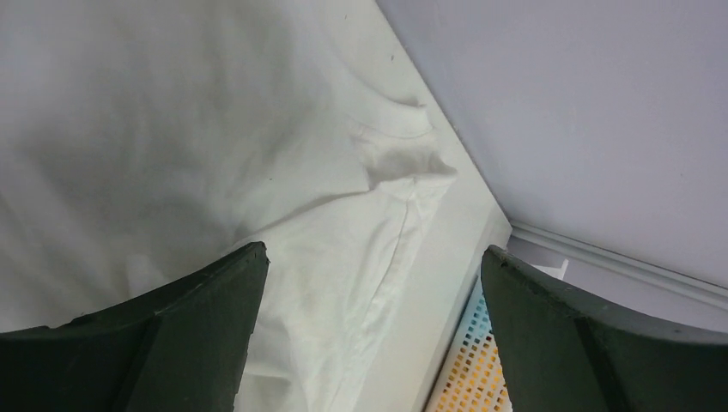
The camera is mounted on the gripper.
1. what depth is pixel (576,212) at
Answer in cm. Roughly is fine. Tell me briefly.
Looking through the camera, pixel (576,212) is about 47 cm away.
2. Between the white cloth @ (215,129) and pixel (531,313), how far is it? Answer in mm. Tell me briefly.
A straight line from pixel (531,313) to the white cloth @ (215,129) would be 117 mm long.
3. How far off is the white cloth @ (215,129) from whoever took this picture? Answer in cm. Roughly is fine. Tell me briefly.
The z-distance from the camera to the white cloth @ (215,129) is 13 cm.
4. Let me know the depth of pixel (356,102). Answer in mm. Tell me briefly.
The z-distance from the camera to pixel (356,102) is 188 mm.
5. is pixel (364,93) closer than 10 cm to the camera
Nope
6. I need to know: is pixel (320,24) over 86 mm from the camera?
Yep
